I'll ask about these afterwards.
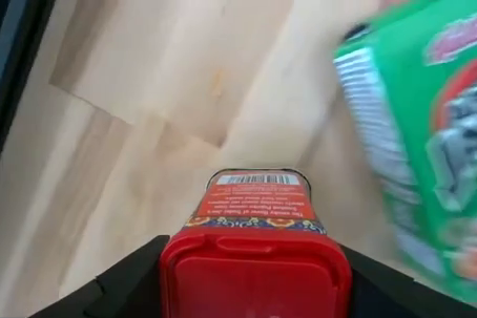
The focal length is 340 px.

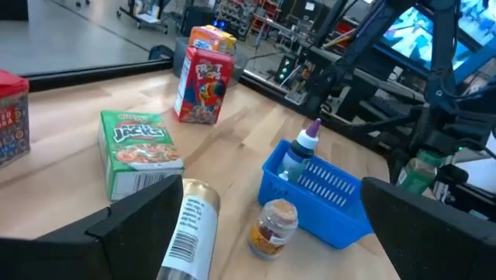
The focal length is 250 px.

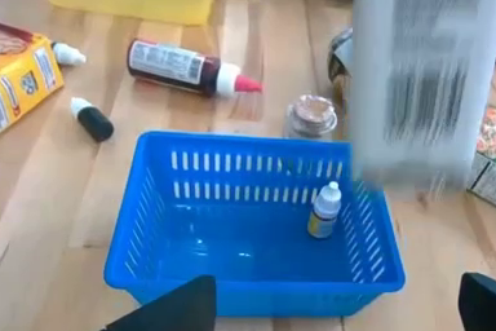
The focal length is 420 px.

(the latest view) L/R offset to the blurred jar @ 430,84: Right 3 cm
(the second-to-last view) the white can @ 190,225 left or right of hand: Left
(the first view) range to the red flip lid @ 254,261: 8 cm
